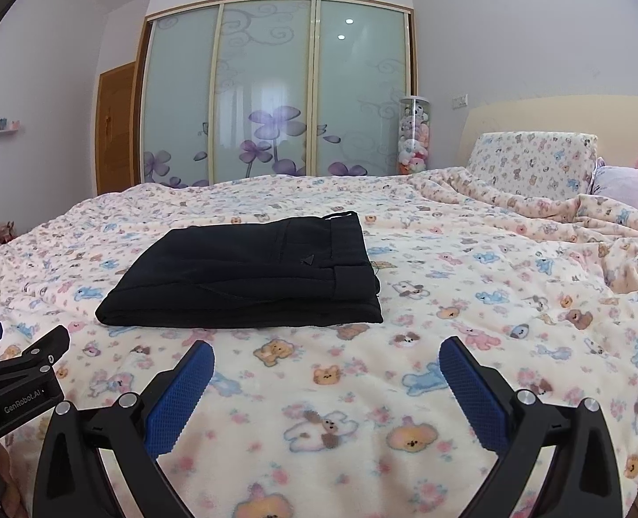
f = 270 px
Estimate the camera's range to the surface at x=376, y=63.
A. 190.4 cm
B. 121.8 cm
A
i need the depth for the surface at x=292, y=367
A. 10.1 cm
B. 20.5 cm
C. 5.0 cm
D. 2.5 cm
B
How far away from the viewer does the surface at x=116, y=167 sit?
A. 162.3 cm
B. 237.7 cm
B
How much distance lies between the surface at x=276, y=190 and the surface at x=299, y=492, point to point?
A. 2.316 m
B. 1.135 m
B
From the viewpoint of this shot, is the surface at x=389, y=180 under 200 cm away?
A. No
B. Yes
B
